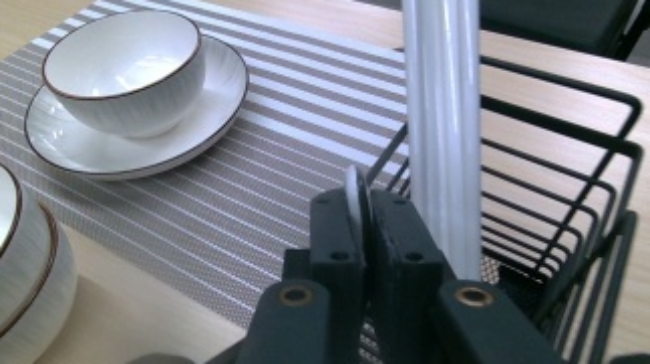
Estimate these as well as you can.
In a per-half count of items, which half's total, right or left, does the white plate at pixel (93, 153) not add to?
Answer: right
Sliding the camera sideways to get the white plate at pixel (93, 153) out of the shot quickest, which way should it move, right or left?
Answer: right
